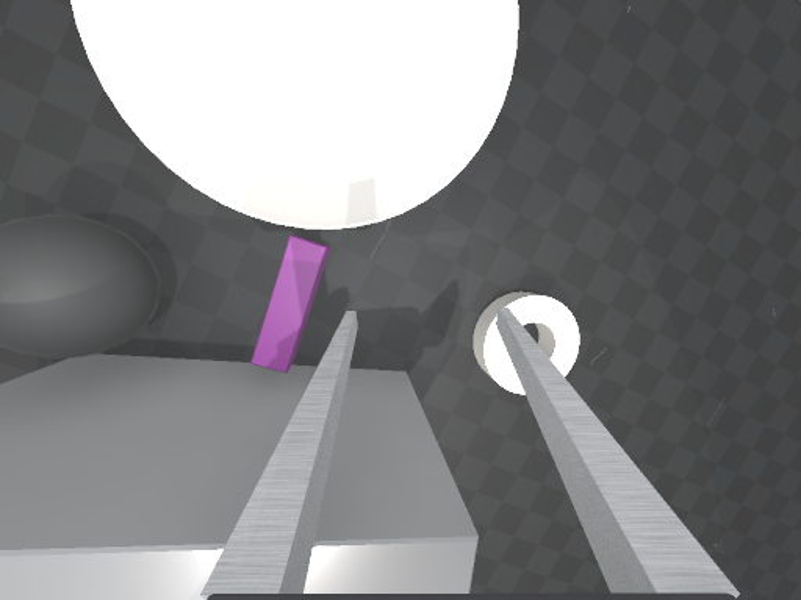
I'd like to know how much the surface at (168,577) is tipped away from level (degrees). 0
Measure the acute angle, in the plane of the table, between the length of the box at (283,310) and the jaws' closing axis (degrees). 70
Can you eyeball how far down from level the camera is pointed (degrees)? 78
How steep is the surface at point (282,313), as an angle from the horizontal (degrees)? 0
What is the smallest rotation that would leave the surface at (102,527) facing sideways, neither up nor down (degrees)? 0
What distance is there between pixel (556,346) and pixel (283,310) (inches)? 7
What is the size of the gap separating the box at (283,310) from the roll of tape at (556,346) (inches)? 4
